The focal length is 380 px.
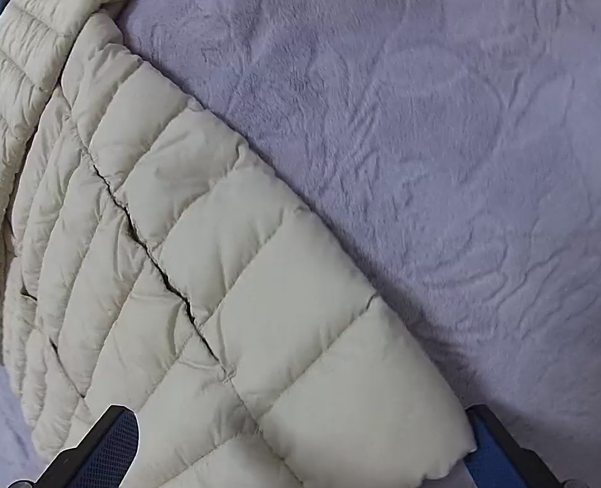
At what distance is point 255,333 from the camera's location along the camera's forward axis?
12.7cm

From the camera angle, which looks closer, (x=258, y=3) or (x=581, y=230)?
(x=581, y=230)

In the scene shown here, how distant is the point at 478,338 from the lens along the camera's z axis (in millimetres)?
116

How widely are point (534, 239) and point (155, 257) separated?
0.140 m

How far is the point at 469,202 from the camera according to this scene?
112 mm

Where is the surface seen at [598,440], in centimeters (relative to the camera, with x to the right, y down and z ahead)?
(10.8, 6.4, 9.0)

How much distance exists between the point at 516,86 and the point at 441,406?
9.7cm

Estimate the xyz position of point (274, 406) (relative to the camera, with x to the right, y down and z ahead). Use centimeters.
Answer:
(-0.9, 5.4, 12.0)

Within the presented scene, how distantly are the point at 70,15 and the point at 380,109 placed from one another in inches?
8.47

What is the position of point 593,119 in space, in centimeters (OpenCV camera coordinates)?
(8.4, -4.0, 8.2)

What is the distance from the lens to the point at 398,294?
131 millimetres

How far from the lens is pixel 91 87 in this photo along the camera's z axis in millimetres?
171

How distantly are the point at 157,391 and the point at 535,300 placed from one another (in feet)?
0.491

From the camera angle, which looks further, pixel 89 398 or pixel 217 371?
pixel 89 398

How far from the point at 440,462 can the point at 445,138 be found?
3.75 inches

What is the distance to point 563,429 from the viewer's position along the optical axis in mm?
98

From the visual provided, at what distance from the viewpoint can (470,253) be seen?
0.115 meters

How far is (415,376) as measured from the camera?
0.101 metres

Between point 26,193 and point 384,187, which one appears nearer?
point 384,187

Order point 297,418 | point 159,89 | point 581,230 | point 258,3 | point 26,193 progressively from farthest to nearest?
point 26,193 → point 159,89 → point 258,3 → point 297,418 → point 581,230

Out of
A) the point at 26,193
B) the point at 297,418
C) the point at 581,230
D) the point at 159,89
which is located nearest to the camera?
the point at 581,230

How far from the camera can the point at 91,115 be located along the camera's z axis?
172 mm
